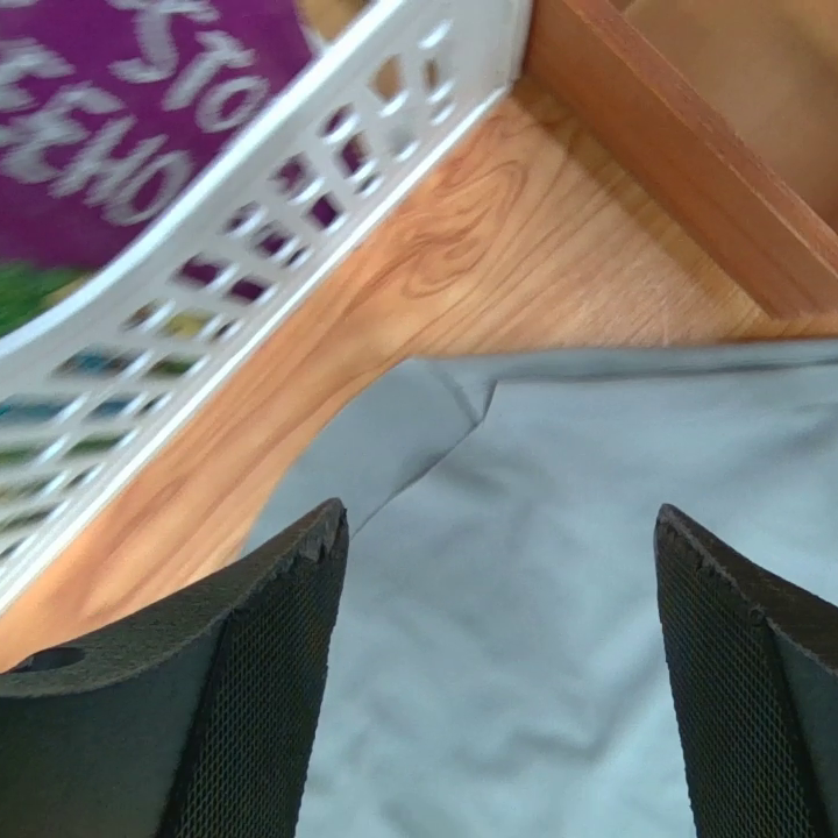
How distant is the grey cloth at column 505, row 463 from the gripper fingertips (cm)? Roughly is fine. 6 centimeters
